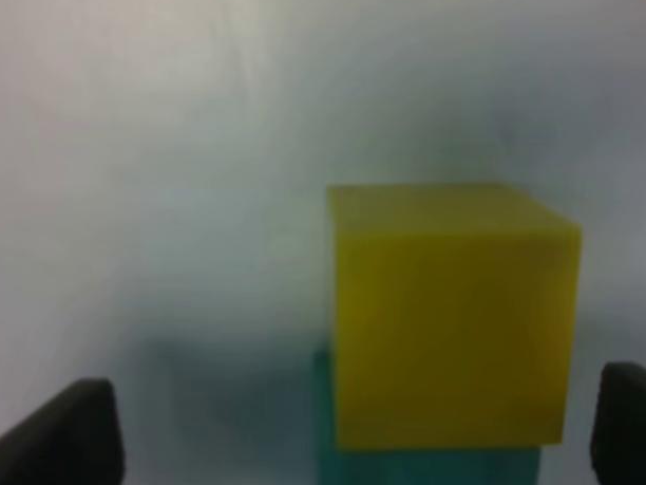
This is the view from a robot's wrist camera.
### Kindly provide the distance between the yellow cube located at (448, 314) and the surface at (390, 262).
1.3 centimetres

### How much is the distance from the teal cube located at (432, 469) to the surface at (413, 358)?
A: 1.3 centimetres B: 2.4 centimetres
B

### Is the teal cube located at (432, 469) more than 7 centimetres from where the picture was taken?
A: No B: Yes
B

